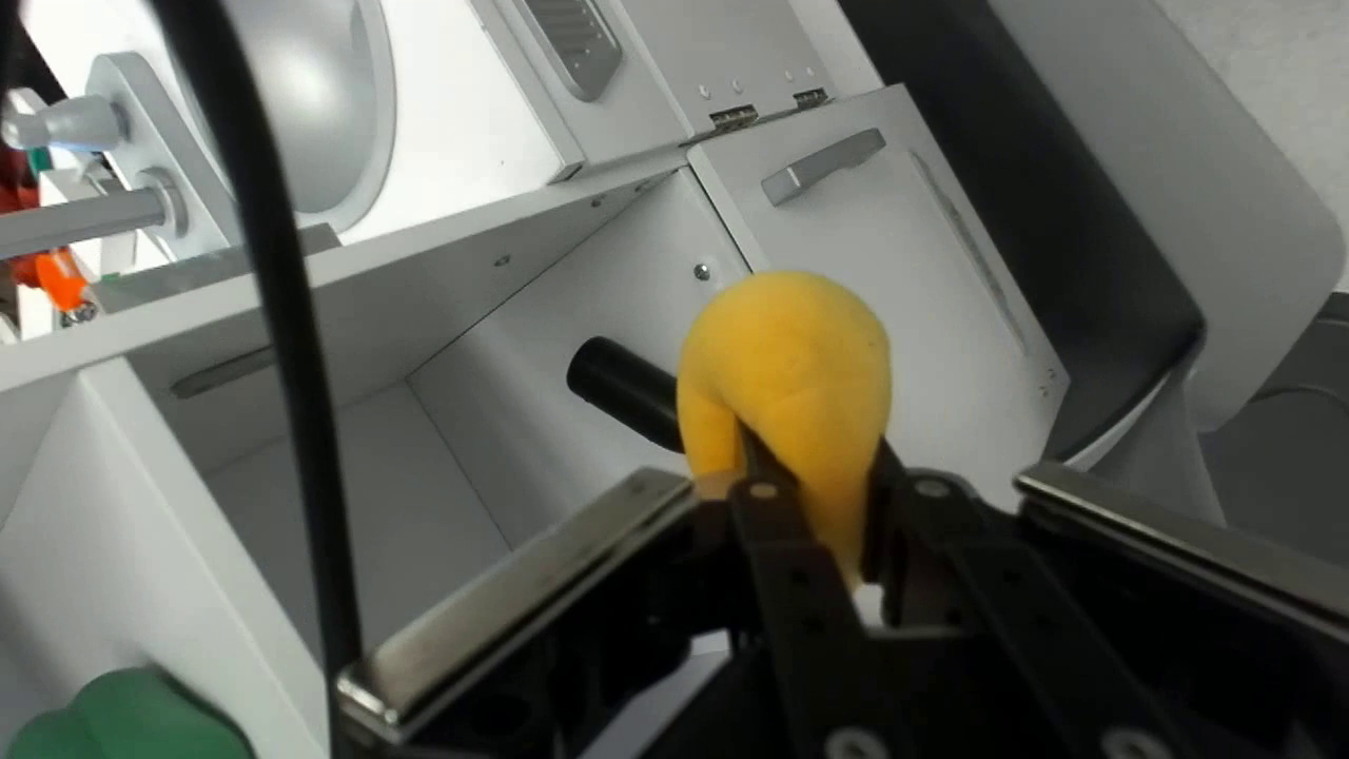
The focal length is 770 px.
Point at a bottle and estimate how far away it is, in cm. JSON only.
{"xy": [626, 391], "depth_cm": 38.7}
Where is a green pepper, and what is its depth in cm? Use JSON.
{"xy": [132, 722], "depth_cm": 18.5}
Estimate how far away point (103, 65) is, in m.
0.396
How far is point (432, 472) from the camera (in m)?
0.505
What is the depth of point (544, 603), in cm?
10.0
